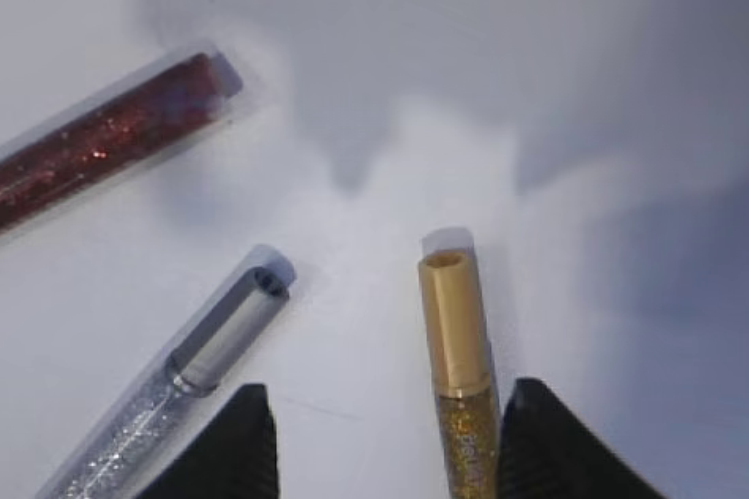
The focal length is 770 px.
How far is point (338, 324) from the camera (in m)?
0.19
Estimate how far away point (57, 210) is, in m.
0.18
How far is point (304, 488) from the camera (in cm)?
20.6
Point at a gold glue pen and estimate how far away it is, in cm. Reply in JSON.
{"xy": [454, 310], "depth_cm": 17.6}
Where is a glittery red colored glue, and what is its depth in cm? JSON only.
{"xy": [173, 105], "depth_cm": 16.4}
